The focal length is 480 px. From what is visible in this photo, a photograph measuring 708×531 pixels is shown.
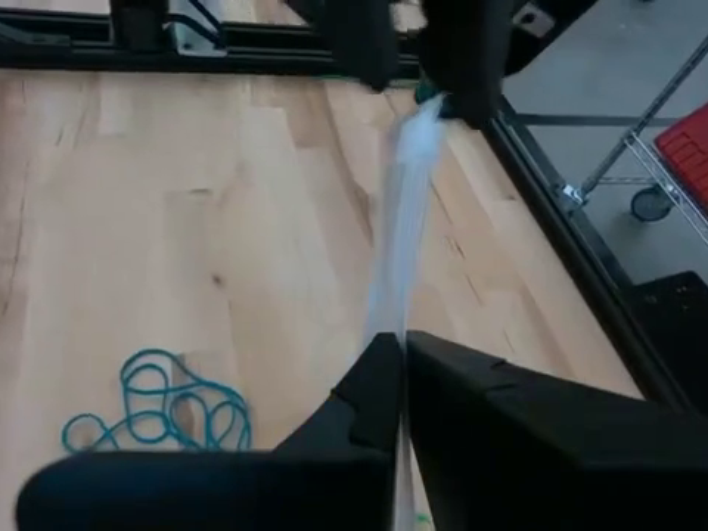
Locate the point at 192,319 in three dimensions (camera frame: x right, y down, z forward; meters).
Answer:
(-0.117, 0.039, 0.342)

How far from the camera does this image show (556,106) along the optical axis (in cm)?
203.4

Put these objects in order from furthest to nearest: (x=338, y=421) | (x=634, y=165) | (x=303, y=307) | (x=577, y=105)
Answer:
(x=577, y=105) → (x=634, y=165) → (x=303, y=307) → (x=338, y=421)

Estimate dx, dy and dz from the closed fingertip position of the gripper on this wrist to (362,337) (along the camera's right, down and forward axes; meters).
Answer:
(-0.004, 0.036, 0.255)

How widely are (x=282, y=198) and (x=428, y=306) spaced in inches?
6.33

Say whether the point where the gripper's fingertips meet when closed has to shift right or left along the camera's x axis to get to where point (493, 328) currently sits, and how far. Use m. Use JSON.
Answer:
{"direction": "right", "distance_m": 0.106}

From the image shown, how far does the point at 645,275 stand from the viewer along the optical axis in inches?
59.05

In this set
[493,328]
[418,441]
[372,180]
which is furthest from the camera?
[372,180]

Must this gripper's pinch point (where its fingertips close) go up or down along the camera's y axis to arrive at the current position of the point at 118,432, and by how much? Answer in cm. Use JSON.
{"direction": "down", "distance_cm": 8.3}

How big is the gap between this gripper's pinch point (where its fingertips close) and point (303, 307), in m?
0.264

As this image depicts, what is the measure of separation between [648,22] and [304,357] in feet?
11.146

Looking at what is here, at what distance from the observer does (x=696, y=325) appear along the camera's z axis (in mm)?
655

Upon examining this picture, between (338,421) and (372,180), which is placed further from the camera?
(372,180)

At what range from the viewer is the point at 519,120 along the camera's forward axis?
1893mm

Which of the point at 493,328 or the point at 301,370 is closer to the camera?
the point at 301,370

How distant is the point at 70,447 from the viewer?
0.278m

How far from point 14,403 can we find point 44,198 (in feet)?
0.556

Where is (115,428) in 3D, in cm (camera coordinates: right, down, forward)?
(-14.6, 10.0, 28.9)

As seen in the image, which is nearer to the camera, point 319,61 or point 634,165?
point 319,61

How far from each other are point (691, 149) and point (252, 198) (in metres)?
1.210

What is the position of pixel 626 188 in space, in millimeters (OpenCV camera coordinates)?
(999, -284, 1749)

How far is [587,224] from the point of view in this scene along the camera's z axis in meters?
1.591

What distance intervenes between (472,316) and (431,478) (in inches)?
12.92

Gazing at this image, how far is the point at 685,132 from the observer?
1.188 metres

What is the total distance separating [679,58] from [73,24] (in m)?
3.087

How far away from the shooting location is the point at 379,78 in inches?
5.19

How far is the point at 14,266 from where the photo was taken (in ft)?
1.105
